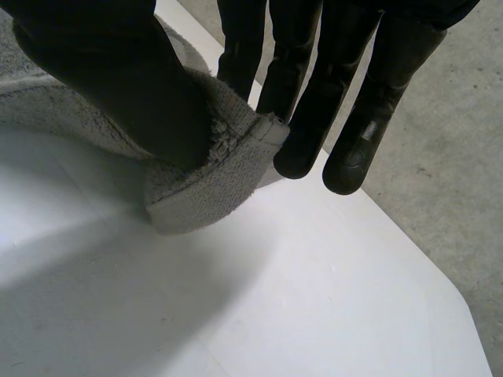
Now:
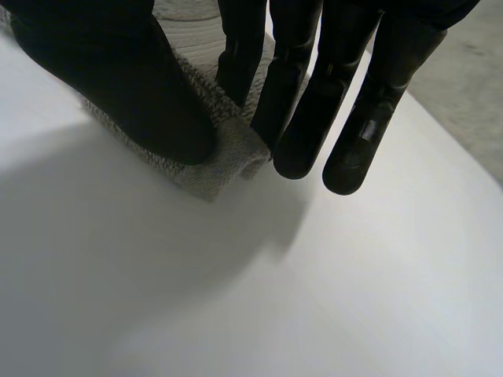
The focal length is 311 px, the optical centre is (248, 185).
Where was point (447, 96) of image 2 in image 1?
[406, 207]
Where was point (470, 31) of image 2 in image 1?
[420, 157]
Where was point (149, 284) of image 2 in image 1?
out of view
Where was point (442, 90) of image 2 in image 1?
[401, 202]
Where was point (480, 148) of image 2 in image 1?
[437, 253]
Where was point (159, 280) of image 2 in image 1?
out of view
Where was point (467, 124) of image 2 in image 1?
[424, 232]
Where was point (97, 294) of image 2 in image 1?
out of view
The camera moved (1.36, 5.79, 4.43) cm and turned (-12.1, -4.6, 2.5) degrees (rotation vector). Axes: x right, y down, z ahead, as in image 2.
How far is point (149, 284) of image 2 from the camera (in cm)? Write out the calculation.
In image 1: out of view, so can't triangulate
Depth by eye ≈ 20.3 cm
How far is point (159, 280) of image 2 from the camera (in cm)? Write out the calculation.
In image 1: out of view, so can't triangulate
Depth by eye ≈ 20.6 cm
